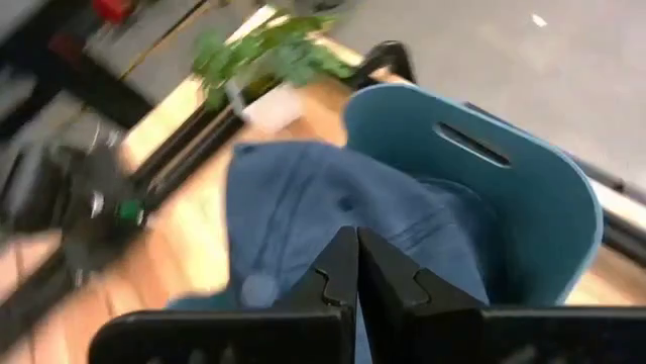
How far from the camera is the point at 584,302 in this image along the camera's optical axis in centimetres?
24.4

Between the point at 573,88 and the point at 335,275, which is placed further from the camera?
the point at 573,88

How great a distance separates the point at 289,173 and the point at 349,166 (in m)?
0.033

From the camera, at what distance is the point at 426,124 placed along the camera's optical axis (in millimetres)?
256

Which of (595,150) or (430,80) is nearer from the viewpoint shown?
(595,150)

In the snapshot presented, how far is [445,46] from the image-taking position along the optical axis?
4.890 feet

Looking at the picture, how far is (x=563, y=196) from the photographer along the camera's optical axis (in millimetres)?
191

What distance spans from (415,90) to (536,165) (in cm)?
9.4

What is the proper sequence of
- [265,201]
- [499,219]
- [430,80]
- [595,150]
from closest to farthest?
[265,201]
[499,219]
[595,150]
[430,80]

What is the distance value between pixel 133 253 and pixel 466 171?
41.9cm

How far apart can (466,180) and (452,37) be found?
146.6 cm

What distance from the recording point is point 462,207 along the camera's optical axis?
26.2 cm

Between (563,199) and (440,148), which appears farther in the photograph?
(440,148)

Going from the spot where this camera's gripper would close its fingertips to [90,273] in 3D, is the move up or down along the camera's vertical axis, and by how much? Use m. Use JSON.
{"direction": "down", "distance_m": 0.100}

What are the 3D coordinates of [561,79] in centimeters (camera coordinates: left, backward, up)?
(-88.1, -123.1, 39.3)

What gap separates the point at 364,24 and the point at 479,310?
1.906m

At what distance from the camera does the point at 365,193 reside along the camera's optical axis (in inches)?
7.05

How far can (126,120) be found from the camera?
0.790 m

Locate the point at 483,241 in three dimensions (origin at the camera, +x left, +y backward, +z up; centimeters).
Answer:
(-12.1, -25.5, -4.6)

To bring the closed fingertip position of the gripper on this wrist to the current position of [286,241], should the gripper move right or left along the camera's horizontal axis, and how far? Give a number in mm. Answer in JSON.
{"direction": "left", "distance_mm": 32}

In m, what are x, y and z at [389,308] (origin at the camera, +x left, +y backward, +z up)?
(-0.012, -0.068, -0.026)

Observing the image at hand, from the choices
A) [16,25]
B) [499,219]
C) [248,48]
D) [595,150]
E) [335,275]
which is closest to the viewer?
[335,275]

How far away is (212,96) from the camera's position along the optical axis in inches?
13.36

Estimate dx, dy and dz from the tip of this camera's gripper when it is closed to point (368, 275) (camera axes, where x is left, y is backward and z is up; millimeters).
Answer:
(1, 27, -5)

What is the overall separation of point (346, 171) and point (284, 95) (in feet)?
0.804

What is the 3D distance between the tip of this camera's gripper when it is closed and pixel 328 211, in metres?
0.063

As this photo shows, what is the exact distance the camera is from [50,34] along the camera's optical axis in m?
0.619
